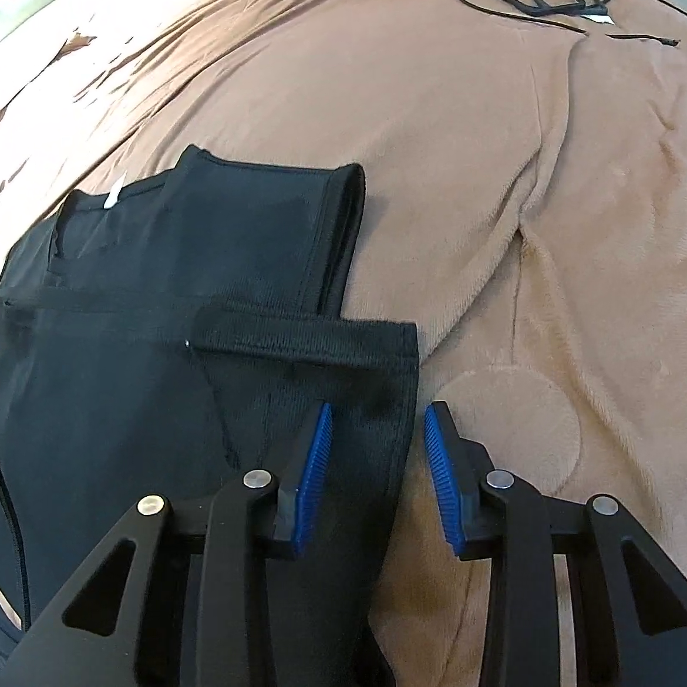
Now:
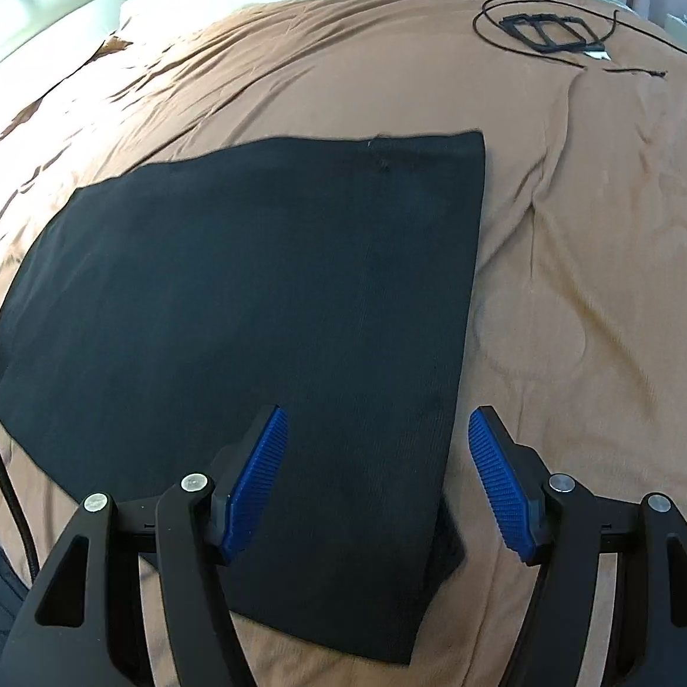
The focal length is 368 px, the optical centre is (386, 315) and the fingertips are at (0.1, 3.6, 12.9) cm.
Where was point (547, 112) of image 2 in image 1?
[542, 88]
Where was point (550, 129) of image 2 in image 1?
[546, 110]
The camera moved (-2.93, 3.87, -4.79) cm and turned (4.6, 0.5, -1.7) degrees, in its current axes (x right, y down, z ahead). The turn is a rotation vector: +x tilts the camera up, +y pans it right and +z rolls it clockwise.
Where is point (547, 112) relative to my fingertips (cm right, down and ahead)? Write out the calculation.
Same point in image 1: (542, 88)
Lens distortion: too large to triangulate
Depth by eye: about 24.4 cm
Right of the camera: about 13.1 cm
Down from the camera: about -16.5 cm
Offset = (right, down, depth) - fingertips = (13.1, -16.5, 24.4) - (0.1, 3.6, 12.9) = (13.0, -20.1, 11.5) cm
Between the fingers? no
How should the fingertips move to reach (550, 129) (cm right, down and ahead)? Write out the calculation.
Same point in image 1: (546, 110)
Lens distortion: too large to triangulate
Depth by eye: about 23.4 cm
Right of the camera: about 12.5 cm
Down from the camera: about -14.2 cm
Offset = (right, down, depth) - fingertips = (12.5, -14.2, 23.4) - (0.1, 3.6, 12.9) = (12.4, -17.8, 10.5) cm
Between the fingers? no
